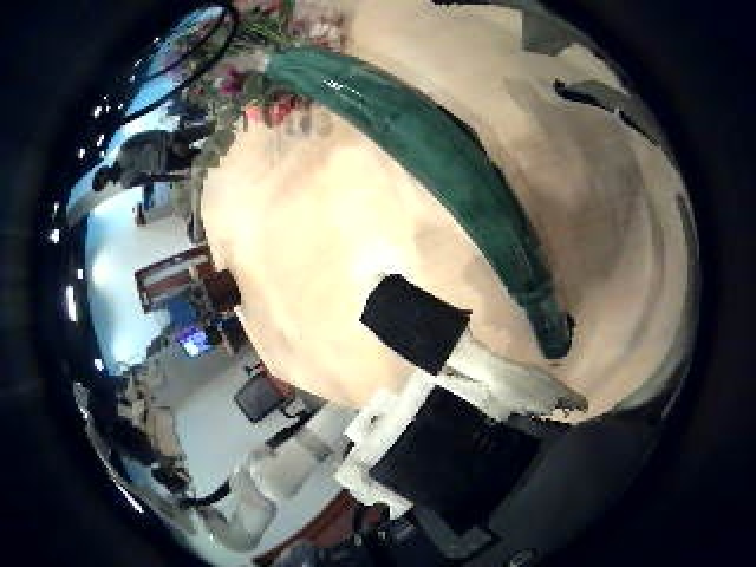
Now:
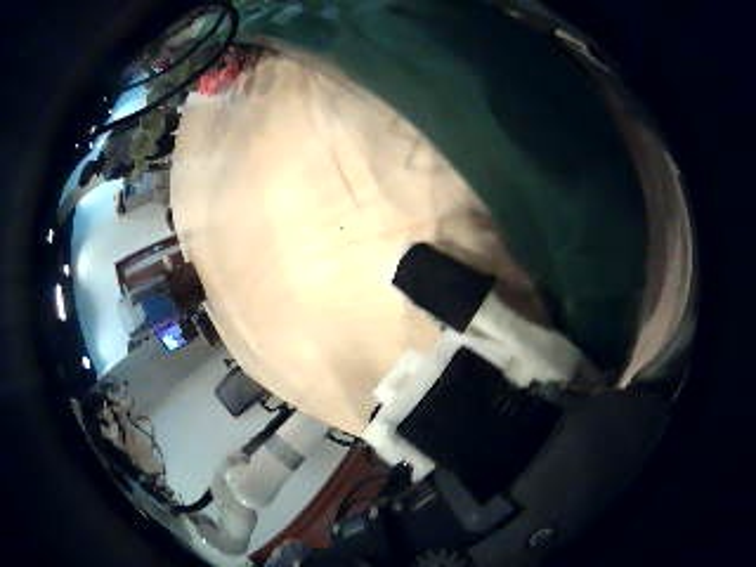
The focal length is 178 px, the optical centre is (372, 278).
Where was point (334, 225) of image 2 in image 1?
[382, 233]
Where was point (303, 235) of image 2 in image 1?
[358, 240]
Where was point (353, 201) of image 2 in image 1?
[395, 218]
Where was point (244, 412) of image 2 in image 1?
[262, 418]
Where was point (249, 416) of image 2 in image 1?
[267, 422]
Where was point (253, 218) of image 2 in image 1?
[313, 229]
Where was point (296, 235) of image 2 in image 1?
[353, 240]
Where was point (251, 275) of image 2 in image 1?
[305, 273]
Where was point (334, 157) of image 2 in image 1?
[382, 190]
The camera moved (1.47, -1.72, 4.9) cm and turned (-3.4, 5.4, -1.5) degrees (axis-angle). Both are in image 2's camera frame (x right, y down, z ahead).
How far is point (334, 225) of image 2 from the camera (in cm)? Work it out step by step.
In image 1: (382, 233)
Lens distortion: small
Corrected for the turn = (382, 233) rotated by (3.4, -5.4, 1.5) degrees = (367, 222)
Shift in x = 367 - 334 = 33 px
Pixels from centre = 367 - 372 = -5 px
Depth = (focal length × move right - pixels from centre × move ahead) / shift = (178 × 1.47 - (-5) × 4.9) / 33 = (261.66 - (-24.5)) / 33 = 286.16 / 33 = 8.7 cm
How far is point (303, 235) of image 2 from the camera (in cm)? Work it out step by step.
In image 1: (358, 240)
Lens distortion: small
Corrected for the turn = (358, 240) rotated by (3.4, -5.4, 1.5) degrees = (342, 228)
Shift in x = 342 - 303 = 39 px
Pixels from centre = 342 - 372 = -30 px
Depth = (focal length × move right - pixels from centre × move ahead) / shift = (178 × 1.47 - (-30) × 4.9) / 39 = (261.66 - (-147)) / 39 = 408.66 / 39 = 10.5 cm
